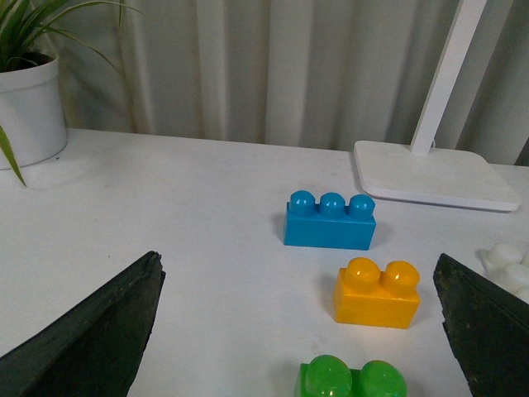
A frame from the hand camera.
1. If you crop this photo a little at a time from the bottom edge, which of the blue brick at (329, 223) or the yellow block at (372, 297) gets cut off first?
the yellow block
2. Scanning this photo from bottom to top, which do you reach first, the yellow block at (372, 297) or the blue brick at (329, 223)?
the yellow block
